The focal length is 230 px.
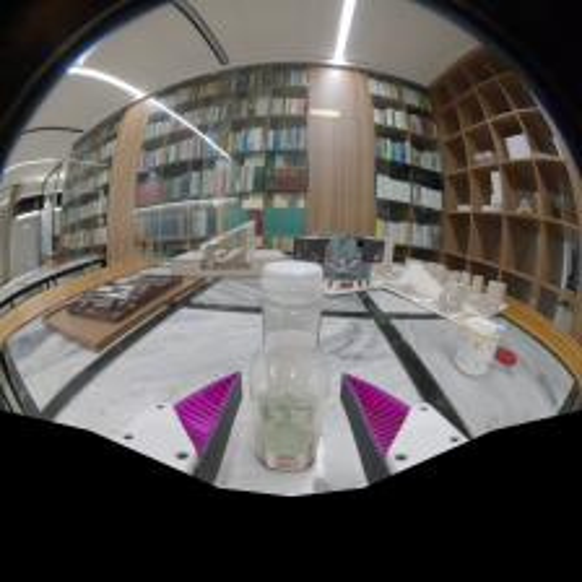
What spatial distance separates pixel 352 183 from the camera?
86.26 inches

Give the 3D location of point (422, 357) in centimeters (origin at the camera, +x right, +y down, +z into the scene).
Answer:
(26.6, 13.6, 39.3)

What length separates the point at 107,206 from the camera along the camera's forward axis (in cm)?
236.2

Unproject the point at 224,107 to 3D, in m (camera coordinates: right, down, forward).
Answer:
(-0.805, -2.205, 1.968)

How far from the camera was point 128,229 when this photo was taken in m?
2.46

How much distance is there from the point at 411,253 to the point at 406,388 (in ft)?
9.56

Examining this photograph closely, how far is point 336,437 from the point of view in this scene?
8.97 inches

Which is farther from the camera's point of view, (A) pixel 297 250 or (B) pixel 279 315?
(A) pixel 297 250

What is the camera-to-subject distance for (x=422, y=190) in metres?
2.14

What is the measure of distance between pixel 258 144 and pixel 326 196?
963 mm

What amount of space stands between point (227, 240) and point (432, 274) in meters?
1.05

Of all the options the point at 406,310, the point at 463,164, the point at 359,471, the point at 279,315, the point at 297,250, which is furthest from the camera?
the point at 463,164

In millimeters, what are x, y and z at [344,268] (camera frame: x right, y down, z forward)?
(200, -81, 841)

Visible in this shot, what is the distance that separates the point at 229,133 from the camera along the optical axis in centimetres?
208.6

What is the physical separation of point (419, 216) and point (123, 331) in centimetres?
325.6

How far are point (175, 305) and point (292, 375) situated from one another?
1.971ft

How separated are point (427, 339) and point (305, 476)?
0.43 metres

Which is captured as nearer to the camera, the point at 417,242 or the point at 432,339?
the point at 432,339

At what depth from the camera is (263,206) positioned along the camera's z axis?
7.695 ft

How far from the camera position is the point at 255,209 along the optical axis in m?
2.35

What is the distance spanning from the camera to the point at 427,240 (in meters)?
2.33

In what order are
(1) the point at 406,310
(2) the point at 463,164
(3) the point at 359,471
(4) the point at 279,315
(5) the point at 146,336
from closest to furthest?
(4) the point at 279,315
(3) the point at 359,471
(5) the point at 146,336
(1) the point at 406,310
(2) the point at 463,164

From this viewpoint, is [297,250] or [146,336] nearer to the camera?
[146,336]
